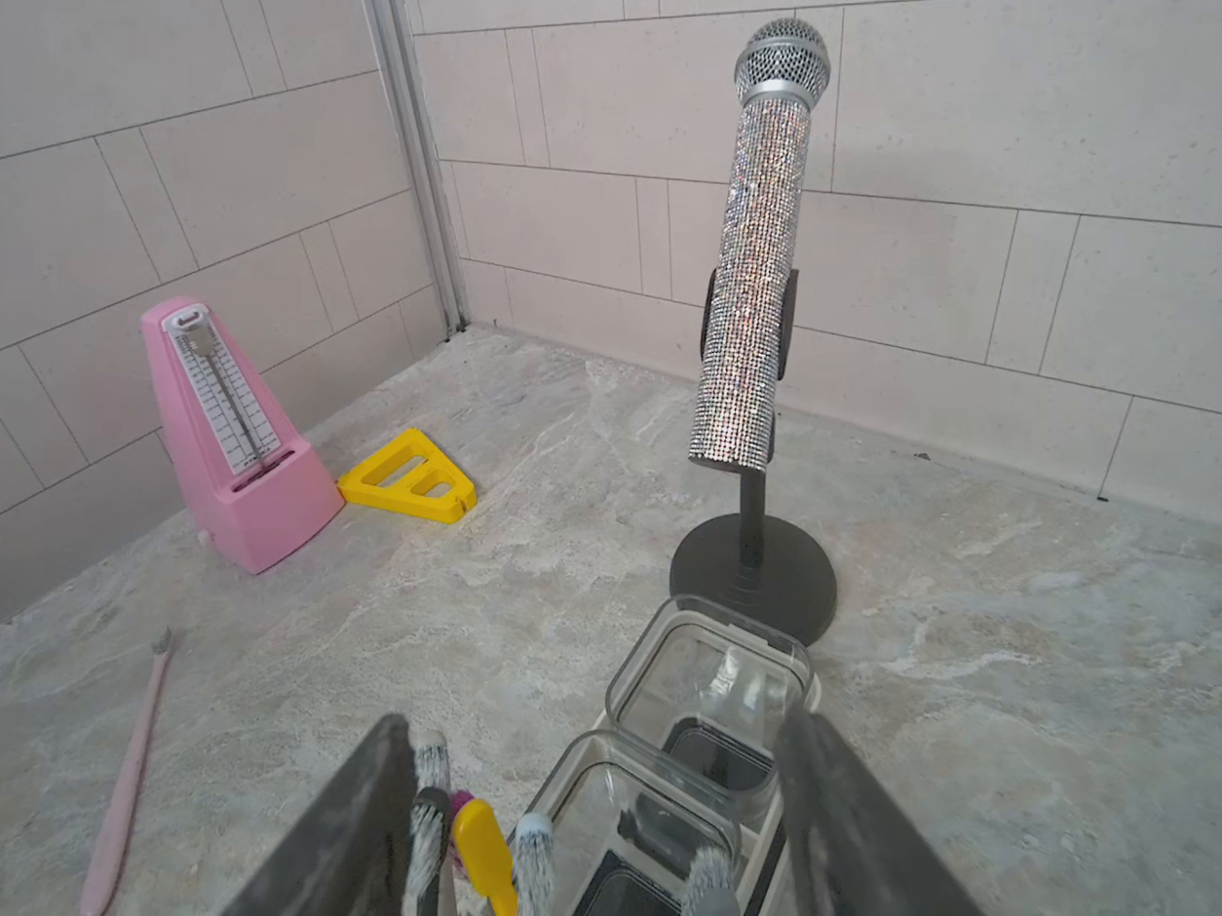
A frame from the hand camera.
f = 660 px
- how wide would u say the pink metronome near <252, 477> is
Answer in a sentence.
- The physical width of the pink metronome near <252, 477> comes out to 0.091 meters.
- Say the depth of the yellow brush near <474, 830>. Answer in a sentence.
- From the viewpoint of this photo, the yellow brush near <474, 830> is 0.180 meters away.
